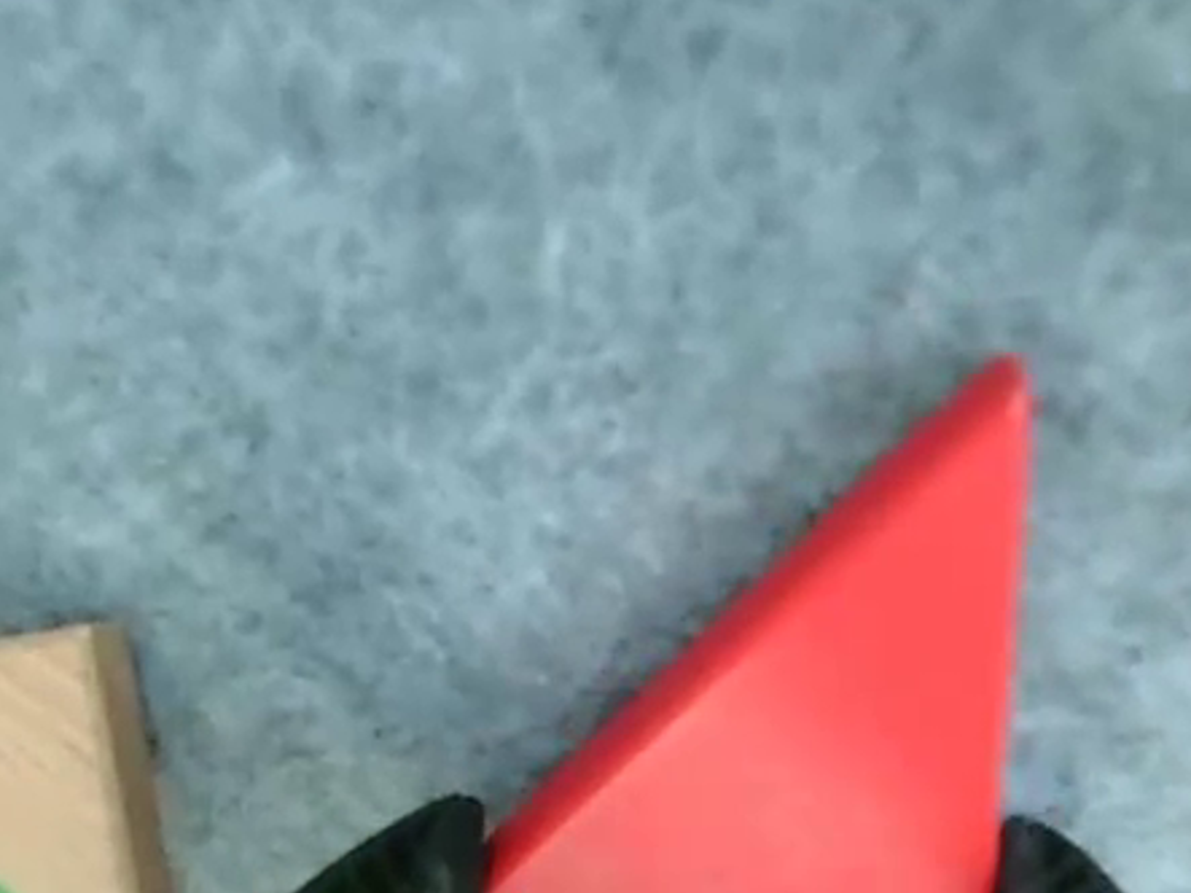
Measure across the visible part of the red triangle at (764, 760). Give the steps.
Physical size ≈ 3.5 cm
Opposite edges: (585, 746), (997, 780)
Size in the image = √((997 - 585)² + (780 - 746)²) = 413 px
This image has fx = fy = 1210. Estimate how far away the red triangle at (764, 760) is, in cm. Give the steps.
Depth = focal length × physical size / size in the image = 1210 × 3.5 / 413 = 10.3 cm
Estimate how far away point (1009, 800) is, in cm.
11.5
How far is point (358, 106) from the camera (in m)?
0.091
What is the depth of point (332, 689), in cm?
11.7
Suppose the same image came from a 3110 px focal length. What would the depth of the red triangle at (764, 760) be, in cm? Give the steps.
Depth = focal length × physical size / size in the image = 3110 × 3.5 / 413 = 26.4 cm
